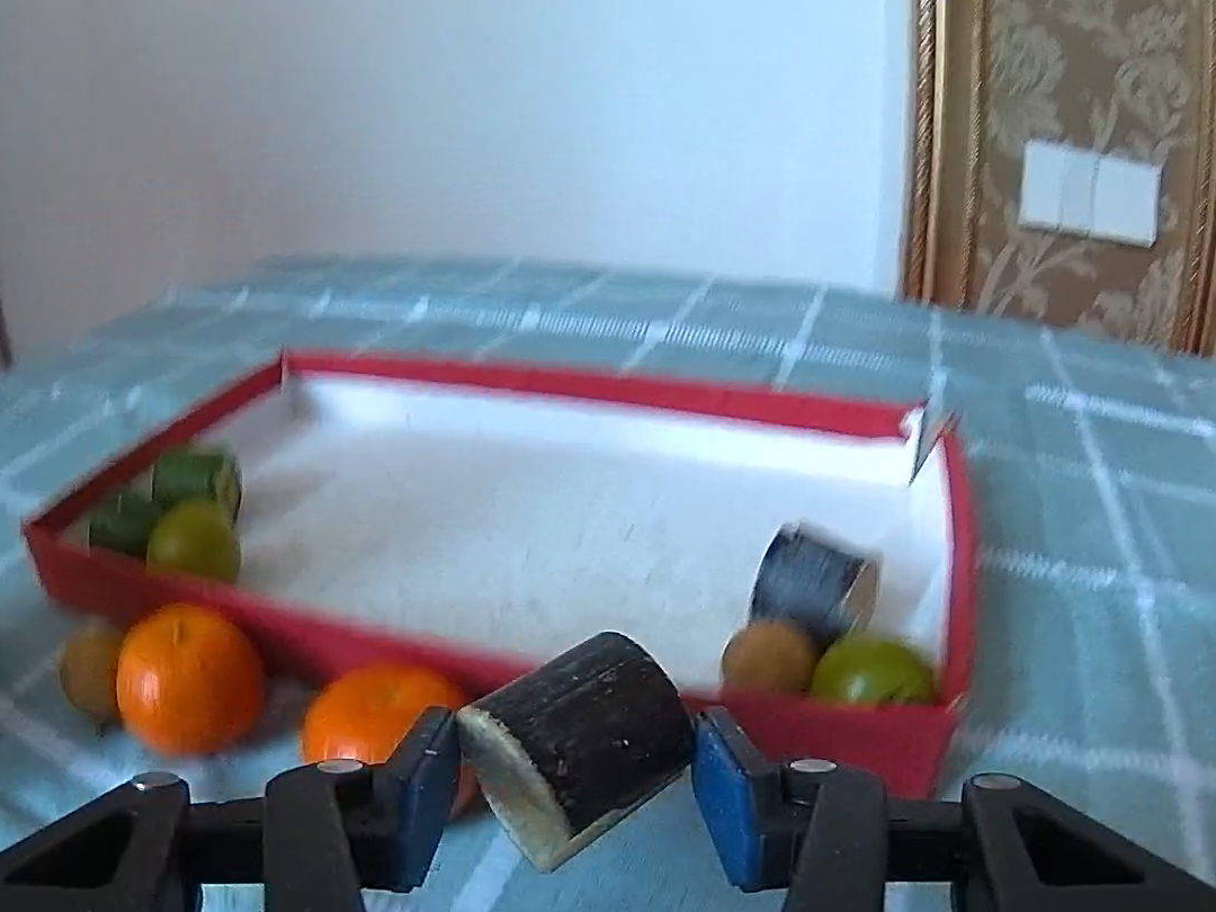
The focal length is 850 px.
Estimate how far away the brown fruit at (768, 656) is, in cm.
23.3
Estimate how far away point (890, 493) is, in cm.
33.5
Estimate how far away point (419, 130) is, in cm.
87.0
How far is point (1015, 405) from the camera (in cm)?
43.4
